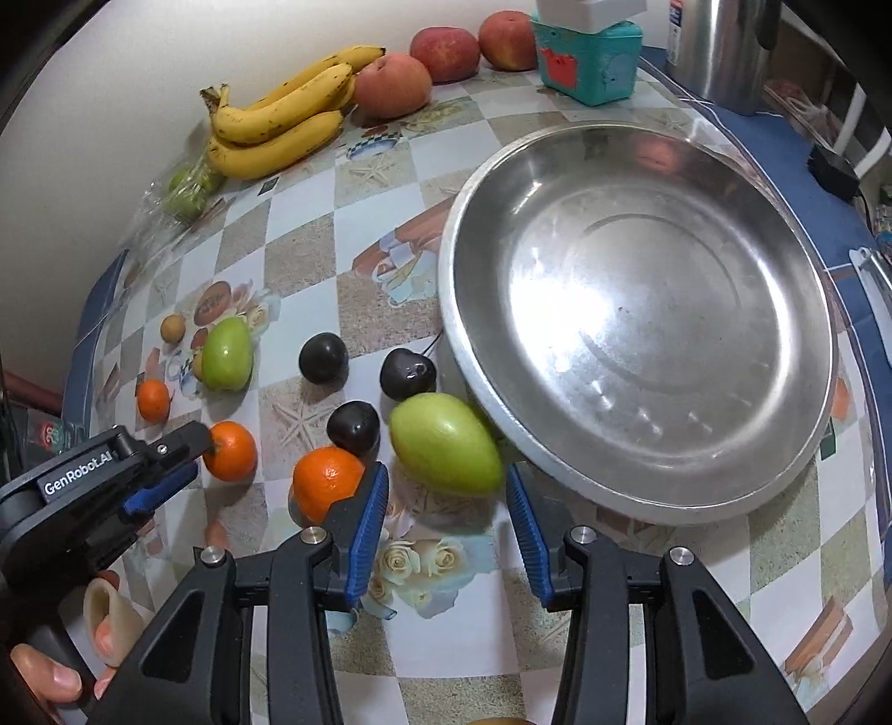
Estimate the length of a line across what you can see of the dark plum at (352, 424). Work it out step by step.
Actual size ≈ 2.7 cm
Endpoints: (332, 413), (379, 439)
Apparent size = √((379 - 332)² + (439 - 413)²) = 54 px
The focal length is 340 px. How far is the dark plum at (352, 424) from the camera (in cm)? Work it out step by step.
Distance from the camera = focal length · actual size / apparent size = 340 · 2.7 / 54 = 17.0 cm
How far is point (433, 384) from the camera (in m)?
0.17
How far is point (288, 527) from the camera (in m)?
0.17
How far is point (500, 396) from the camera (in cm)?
13.4
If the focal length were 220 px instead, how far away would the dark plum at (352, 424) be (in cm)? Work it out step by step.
Distance from the camera = focal length · actual size / apparent size = 220 · 2.7 / 54 = 11.0 cm
